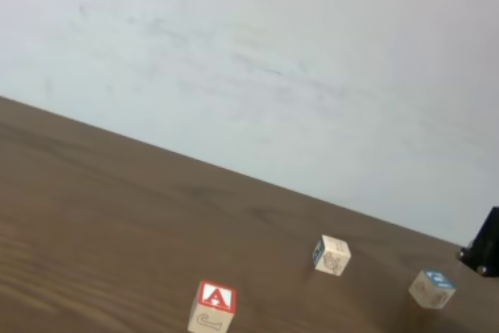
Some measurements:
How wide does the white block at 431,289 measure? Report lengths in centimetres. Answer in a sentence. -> Measured across, the white block at 431,289 comes to 4.1 cm.
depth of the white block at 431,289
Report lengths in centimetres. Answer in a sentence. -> In camera coordinates, the white block at 431,289 has a depth of 46.4 cm.
